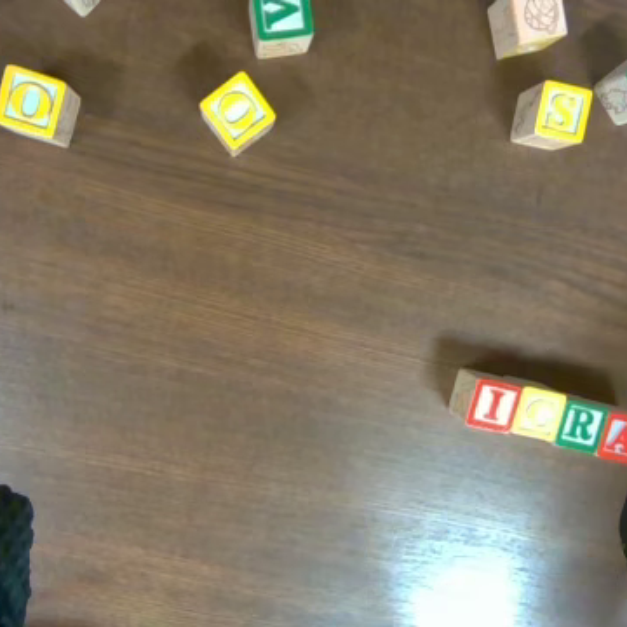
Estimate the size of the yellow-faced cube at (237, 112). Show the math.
Real size ≈ 3.2 cm
Edges: (219, 89), (256, 137)
Size in the image = √((256 − 219)² + (137 − 89)²) = 61 px
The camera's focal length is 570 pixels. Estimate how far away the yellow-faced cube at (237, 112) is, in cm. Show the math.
Depth = focal length × real size ÷ size in the image = 570 × 3.2 ÷ 61 = 29.9 cm
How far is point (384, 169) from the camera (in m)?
0.35
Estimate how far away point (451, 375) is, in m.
0.37
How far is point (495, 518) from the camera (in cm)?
38.8
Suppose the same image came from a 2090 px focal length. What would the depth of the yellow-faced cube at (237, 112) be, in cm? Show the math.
Depth = focal length × real size ÷ size in the image = 2090 × 3.2 ÷ 61 = 109.6 cm
